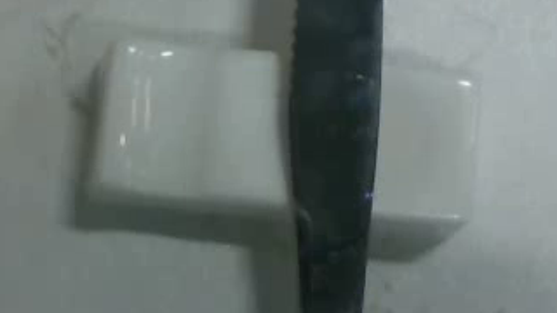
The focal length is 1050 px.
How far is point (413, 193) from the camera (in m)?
0.195
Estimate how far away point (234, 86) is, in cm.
20.2
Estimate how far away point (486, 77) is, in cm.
21.6
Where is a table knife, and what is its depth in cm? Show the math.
Pixel: (340, 230)
Edge pixels: (292, 176), (375, 179)
Span in pixels = sqrt((375 - 292)^2 + (179 - 176)^2) = 83 px
Actual span: about 1.5 cm
Distance = focal length * actual span / span in pixels = 1050 * 1.5 / 83 = 19.0 cm
